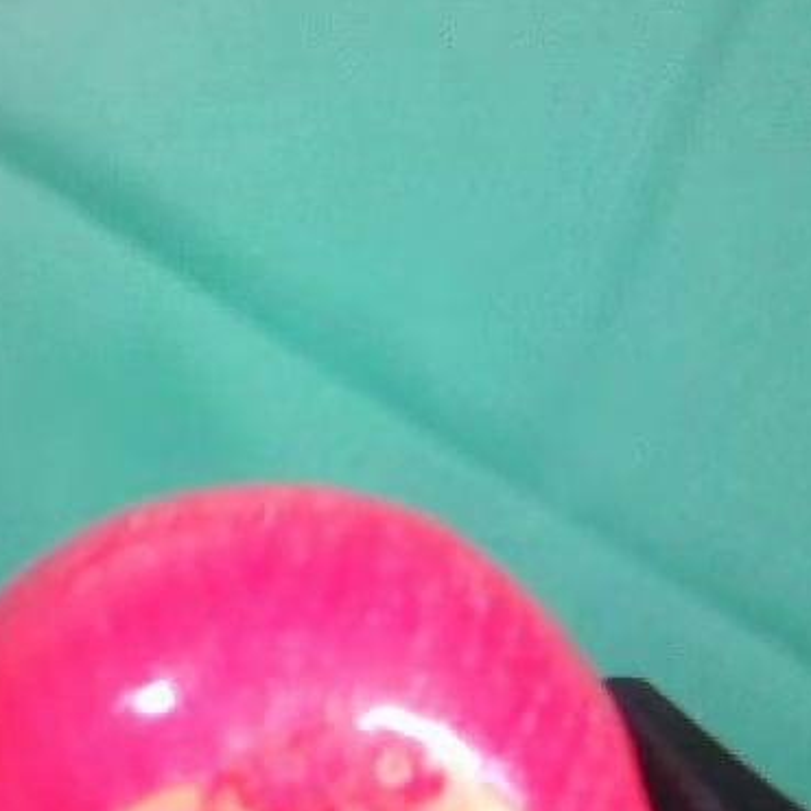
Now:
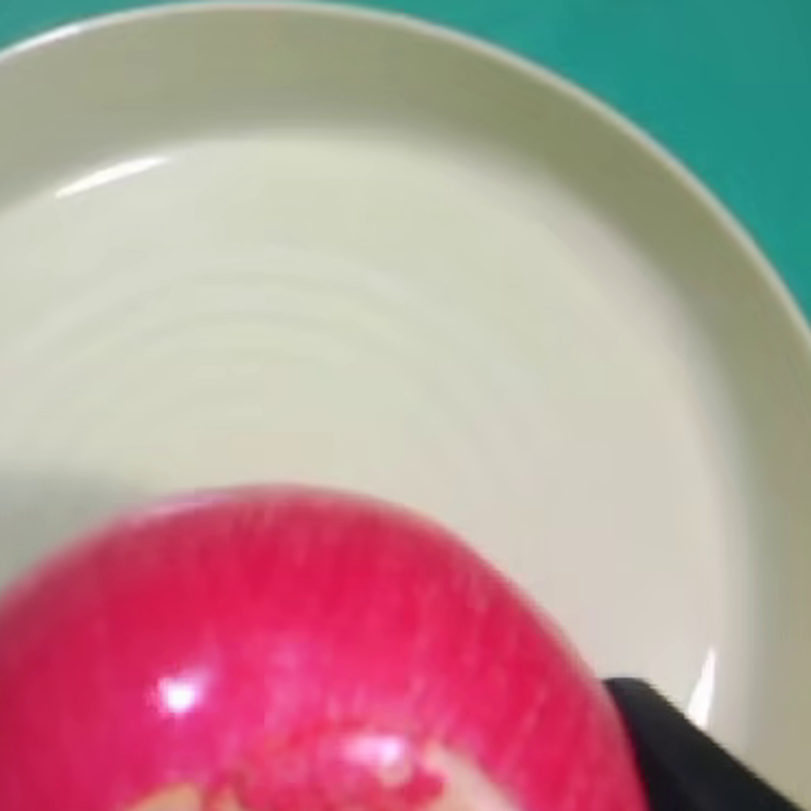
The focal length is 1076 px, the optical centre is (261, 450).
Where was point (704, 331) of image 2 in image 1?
out of view
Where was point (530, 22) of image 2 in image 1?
out of view
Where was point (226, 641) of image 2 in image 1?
moved
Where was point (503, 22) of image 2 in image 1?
out of view
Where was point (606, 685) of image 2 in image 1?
on the gripper
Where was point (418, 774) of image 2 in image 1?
moved
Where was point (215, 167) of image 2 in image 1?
out of view
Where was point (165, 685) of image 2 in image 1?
moved
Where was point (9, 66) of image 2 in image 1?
out of view
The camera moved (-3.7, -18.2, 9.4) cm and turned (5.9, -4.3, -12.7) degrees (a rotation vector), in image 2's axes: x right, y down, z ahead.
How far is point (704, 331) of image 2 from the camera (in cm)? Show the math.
Same point in image 1: out of view, so can't triangulate
Depth ≈ 16.8 cm
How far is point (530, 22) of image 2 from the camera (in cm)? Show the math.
Same point in image 1: out of view, so can't triangulate
Depth ≈ 18.9 cm
